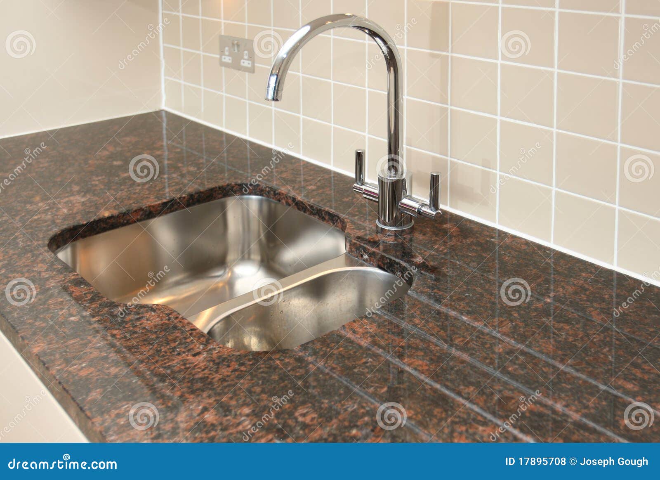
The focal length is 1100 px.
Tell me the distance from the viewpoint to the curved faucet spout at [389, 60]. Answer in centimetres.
About 189.7 centimetres.
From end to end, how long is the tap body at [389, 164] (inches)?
Maybe 15.6 inches.
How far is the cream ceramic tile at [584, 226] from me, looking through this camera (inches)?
Estimated at 72.8 inches.
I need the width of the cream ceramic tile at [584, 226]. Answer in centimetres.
I'd say 9.9 centimetres.
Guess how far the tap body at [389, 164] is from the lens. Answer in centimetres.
I'd say 195.1 centimetres.
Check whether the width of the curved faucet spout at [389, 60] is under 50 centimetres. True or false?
true
